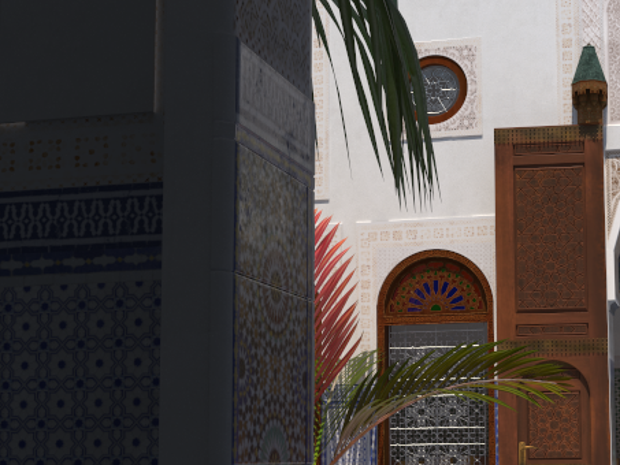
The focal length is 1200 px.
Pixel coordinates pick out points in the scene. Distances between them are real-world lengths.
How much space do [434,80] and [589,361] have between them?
3.61 m

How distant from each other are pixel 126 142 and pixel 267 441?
56 cm

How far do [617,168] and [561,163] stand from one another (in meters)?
0.30

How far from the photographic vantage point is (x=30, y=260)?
6.10 ft

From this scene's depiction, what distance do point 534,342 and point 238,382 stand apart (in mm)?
4825

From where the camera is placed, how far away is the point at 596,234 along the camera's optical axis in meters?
6.11

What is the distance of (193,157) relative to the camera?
1479 millimetres

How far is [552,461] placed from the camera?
5962 mm

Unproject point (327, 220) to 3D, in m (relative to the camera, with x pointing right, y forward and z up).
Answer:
(0.09, 6.03, 0.05)

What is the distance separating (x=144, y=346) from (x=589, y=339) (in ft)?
15.0

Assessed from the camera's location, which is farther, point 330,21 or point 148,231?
point 330,21

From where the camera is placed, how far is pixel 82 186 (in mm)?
1854

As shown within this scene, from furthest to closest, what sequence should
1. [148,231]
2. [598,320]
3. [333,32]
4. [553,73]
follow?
[333,32] → [553,73] → [598,320] → [148,231]

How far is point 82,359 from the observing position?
1803 mm

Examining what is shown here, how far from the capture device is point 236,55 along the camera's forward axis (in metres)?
1.49

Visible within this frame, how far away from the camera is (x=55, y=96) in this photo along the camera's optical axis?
6.20 ft

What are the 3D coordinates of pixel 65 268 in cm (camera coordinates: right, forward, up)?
(-36, 184, -6)

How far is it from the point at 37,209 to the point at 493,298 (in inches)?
183

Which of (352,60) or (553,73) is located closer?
(352,60)

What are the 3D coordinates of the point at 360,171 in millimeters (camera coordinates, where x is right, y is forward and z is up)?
(285, 6681, 333)

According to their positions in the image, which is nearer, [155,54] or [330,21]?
[155,54]

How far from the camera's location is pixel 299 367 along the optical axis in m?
1.63

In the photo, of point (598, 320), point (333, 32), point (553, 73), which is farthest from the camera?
point (333, 32)
